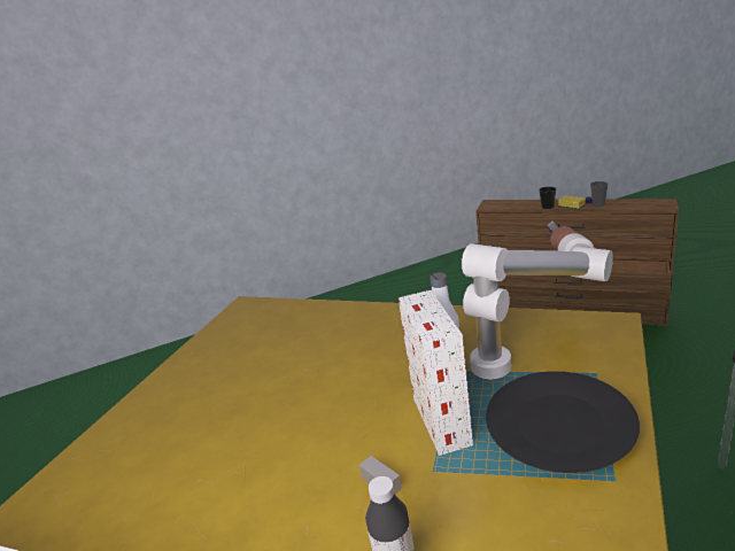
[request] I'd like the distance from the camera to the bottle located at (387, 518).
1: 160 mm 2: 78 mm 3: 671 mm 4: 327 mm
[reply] 3
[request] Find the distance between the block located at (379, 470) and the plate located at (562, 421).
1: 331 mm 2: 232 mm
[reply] 1
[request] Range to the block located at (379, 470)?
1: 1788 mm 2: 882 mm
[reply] 2
